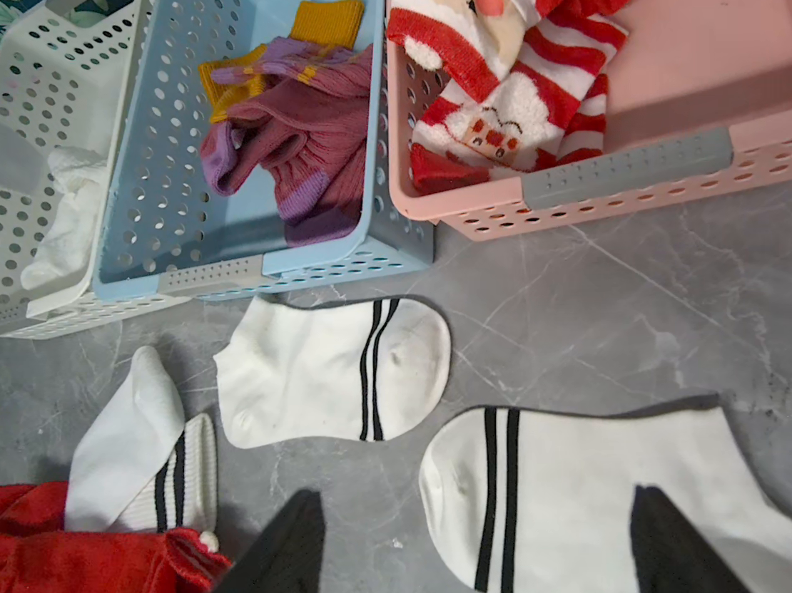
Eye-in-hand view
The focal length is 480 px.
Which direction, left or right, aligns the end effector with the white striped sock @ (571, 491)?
right
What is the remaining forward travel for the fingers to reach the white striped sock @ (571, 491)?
roughly 0.099 meters
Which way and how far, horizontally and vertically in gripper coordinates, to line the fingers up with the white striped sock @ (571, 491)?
0.052 meters to the right / 0.122 meters down
